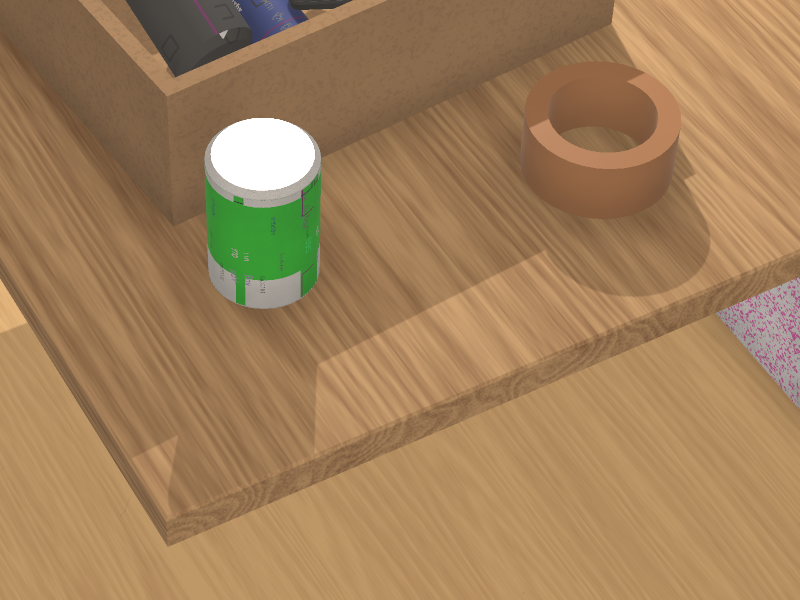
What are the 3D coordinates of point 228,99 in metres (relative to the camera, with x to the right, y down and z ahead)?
(-0.113, -0.132, 1.604)

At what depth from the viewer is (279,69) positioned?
1.62 m

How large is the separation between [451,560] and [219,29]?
0.75 metres

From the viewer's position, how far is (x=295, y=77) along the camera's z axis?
1.63 meters

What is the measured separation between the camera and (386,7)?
1.64 m

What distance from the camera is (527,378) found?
1590mm

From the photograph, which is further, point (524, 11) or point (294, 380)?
point (524, 11)

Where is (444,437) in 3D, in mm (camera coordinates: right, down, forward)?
(43, 132, 2352)

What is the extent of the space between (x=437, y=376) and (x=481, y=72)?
0.28m

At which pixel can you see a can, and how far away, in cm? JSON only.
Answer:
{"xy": [263, 212], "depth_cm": 153.5}

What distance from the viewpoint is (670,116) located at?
167.4 centimetres

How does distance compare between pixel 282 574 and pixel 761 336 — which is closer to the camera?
pixel 282 574

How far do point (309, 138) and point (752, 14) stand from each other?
430 millimetres

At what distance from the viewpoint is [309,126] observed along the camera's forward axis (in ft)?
5.49

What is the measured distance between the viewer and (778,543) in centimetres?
228.0

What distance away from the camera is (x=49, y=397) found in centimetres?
237.0

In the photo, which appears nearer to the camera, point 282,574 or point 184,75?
point 184,75

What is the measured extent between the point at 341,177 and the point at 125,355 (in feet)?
0.71
